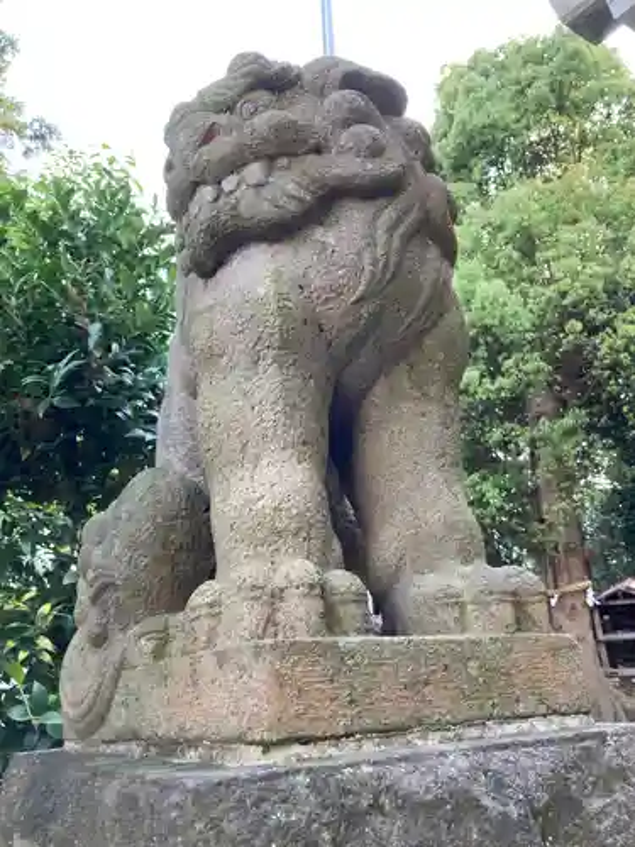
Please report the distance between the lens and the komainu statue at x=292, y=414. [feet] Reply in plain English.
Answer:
The camera is separated from the komainu statue at x=292, y=414 by 6.5 ft.
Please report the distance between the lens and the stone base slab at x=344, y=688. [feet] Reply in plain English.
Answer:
The camera is separated from the stone base slab at x=344, y=688 by 5.8 ft.
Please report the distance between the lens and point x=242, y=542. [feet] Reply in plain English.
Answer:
The camera is separated from point x=242, y=542 by 6.4 ft.
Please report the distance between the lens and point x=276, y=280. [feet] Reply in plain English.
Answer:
The camera is separated from point x=276, y=280 by 6.6 ft.
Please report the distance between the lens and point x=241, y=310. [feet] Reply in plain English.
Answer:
The camera is separated from point x=241, y=310 by 6.6 ft.
